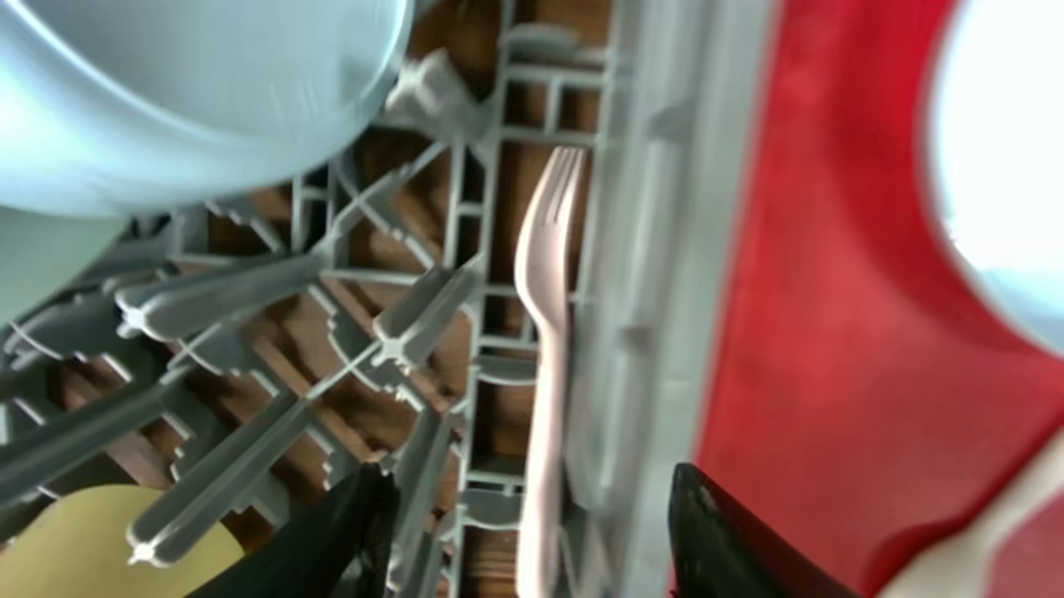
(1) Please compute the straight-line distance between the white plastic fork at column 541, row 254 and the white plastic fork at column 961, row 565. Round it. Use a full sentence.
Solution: The segment joining the white plastic fork at column 541, row 254 and the white plastic fork at column 961, row 565 has a length of 22 centimetres.
